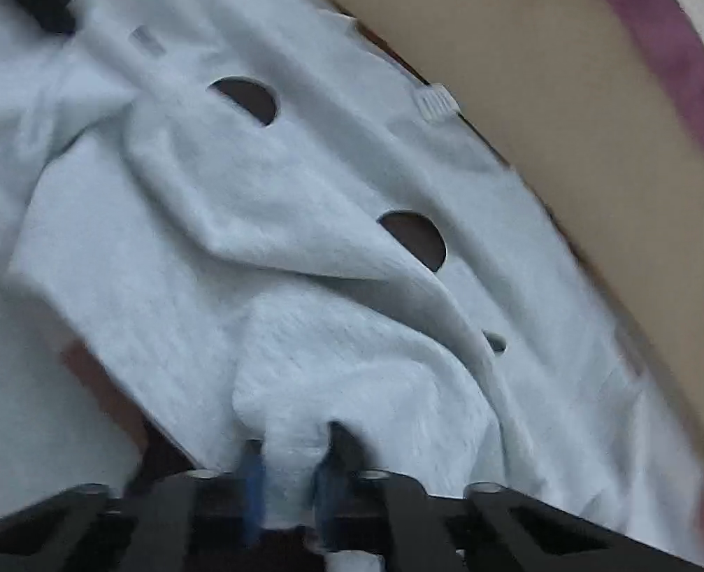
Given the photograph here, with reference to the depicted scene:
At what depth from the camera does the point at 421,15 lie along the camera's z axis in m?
0.385

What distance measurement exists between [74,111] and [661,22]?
1.122ft

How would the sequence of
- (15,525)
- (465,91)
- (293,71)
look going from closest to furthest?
(15,525) < (293,71) < (465,91)

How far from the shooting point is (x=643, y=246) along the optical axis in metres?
0.367

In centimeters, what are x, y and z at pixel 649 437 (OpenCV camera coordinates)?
(22.9, 10.7, 34.7)

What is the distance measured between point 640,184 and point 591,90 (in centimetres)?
7.6

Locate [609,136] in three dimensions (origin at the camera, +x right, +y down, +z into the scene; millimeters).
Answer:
(191, -113, 348)

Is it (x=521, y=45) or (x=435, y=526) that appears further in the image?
(x=521, y=45)

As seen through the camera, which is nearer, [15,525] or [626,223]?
[15,525]

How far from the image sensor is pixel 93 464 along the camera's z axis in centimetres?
14.7

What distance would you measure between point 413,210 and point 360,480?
0.218 m

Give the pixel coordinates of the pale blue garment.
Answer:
[272,242]

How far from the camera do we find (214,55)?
287 mm

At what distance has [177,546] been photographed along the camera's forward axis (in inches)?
2.53

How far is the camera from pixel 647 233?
36.1cm

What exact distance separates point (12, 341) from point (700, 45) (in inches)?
15.76

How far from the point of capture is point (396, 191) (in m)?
0.301

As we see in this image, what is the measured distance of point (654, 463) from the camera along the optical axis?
1.102 feet
